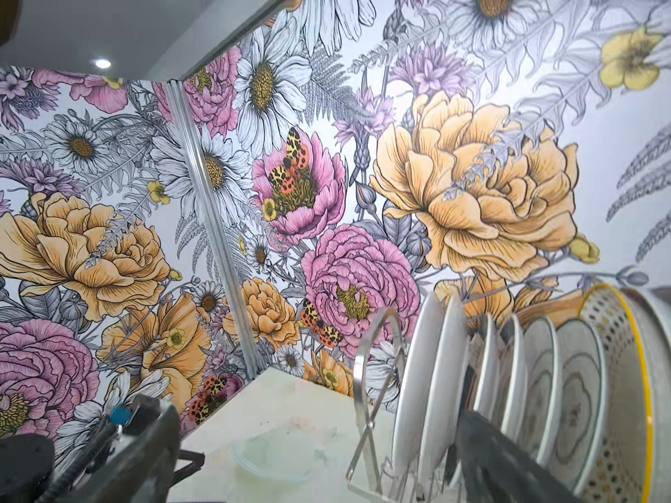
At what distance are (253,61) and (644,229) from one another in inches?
31.41

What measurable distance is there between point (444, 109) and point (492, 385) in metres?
0.43

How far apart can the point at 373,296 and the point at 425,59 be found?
0.46 meters

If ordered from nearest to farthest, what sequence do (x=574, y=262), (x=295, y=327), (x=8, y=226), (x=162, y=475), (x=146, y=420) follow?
(x=162, y=475)
(x=146, y=420)
(x=574, y=262)
(x=8, y=226)
(x=295, y=327)

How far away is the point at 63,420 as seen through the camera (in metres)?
0.61

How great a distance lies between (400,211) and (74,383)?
33.68 inches

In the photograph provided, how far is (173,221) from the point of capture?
2.756ft

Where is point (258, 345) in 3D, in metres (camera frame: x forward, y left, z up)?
(1.040, 0.293, -0.336)

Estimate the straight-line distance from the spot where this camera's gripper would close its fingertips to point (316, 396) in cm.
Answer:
84.9

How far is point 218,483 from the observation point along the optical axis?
63.3cm

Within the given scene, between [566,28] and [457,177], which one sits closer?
[566,28]

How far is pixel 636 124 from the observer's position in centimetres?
39.8

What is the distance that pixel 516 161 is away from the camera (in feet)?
1.56

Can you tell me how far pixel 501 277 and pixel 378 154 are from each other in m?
0.32

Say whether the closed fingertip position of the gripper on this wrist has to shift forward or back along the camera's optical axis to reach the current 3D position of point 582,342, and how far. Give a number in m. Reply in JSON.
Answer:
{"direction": "forward", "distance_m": 0.194}

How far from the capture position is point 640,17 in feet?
1.24

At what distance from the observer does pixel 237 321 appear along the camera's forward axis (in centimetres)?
101.2

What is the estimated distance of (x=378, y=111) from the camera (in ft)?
1.88

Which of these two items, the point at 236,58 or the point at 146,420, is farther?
the point at 236,58

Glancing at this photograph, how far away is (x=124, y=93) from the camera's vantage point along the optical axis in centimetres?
74.5

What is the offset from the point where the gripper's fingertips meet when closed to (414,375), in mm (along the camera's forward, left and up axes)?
(169, -79, -53)

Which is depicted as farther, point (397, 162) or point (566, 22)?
point (397, 162)

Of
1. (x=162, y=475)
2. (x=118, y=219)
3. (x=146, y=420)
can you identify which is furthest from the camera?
(x=118, y=219)

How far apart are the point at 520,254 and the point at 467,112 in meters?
0.24

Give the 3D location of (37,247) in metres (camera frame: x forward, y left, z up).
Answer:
(0.591, 0.667, 0.008)

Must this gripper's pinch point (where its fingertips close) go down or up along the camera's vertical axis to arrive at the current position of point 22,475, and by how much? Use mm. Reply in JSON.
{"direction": "down", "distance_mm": 113}

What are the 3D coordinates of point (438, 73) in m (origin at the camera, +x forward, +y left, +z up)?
(0.502, -0.172, 0.278)
